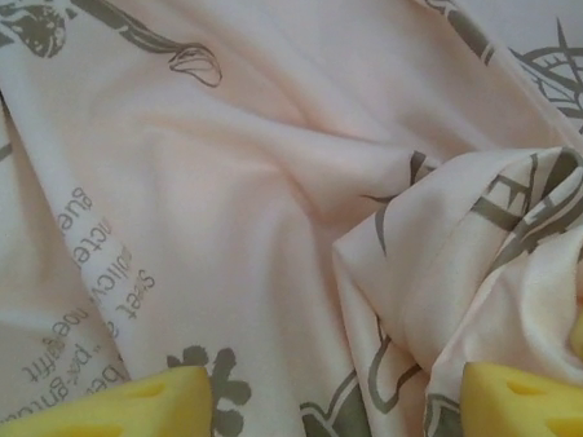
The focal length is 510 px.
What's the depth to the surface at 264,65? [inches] 5.2
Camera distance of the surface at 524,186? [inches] 4.0
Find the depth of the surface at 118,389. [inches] 3.3
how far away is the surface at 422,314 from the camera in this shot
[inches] 4.3
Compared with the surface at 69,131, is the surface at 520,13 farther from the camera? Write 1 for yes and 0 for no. 1
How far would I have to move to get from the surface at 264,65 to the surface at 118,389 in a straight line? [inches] 3.4
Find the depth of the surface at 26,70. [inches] 4.7
